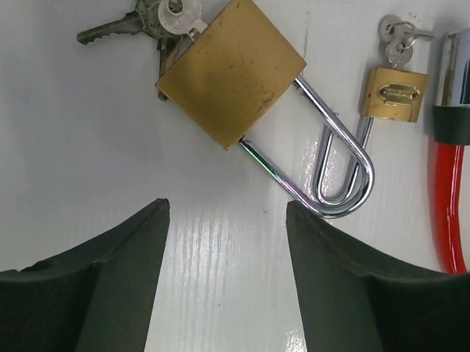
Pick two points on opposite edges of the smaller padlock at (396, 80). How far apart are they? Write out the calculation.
Actual size ~ 3.9 cm
Endpoints: (387, 118), (405, 46)
Size in pixels = sqrt((405 - 387)**2 + (118 - 46)**2) = 74 px
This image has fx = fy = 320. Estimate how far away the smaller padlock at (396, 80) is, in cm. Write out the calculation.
Depth = focal length * actual size / size in pixels = 320 * 3.9 / 74 = 16.9 cm
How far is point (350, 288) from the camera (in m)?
0.07
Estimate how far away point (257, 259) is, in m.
0.18
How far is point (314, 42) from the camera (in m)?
0.16
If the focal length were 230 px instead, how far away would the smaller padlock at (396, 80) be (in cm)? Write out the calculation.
Depth = focal length * actual size / size in pixels = 230 * 3.9 / 74 = 12.1 cm
